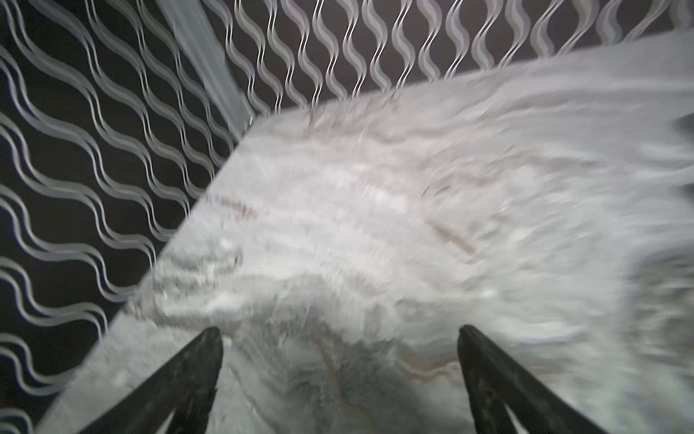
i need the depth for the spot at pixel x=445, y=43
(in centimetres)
About 38.9 centimetres.
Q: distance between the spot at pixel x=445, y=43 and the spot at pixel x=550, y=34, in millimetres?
About 149 millimetres.
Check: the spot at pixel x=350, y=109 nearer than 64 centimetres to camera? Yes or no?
Yes.
